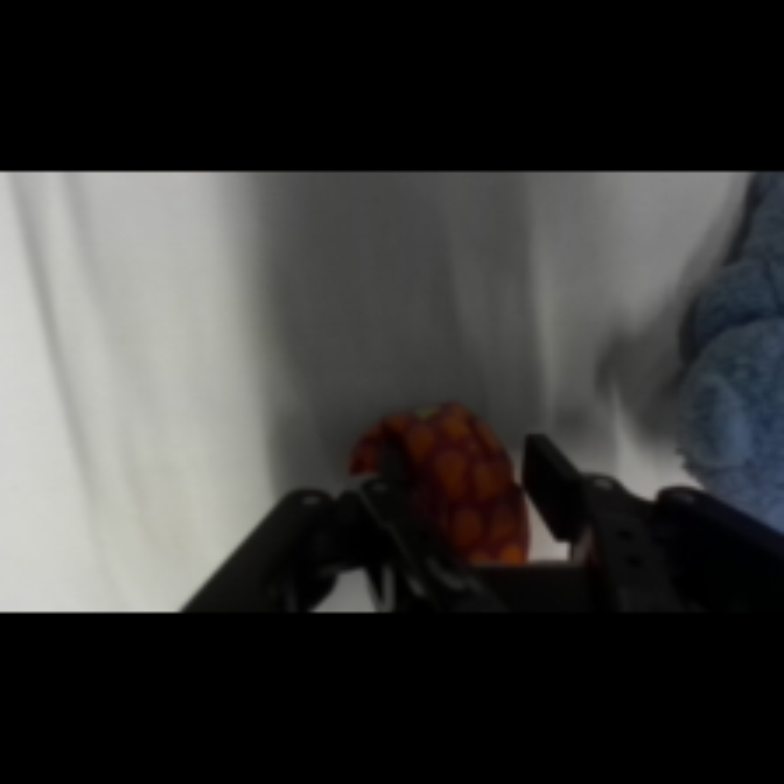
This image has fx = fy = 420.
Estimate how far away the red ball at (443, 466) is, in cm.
13.8
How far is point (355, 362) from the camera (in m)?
0.172
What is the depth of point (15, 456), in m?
0.171
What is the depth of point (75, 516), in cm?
17.5
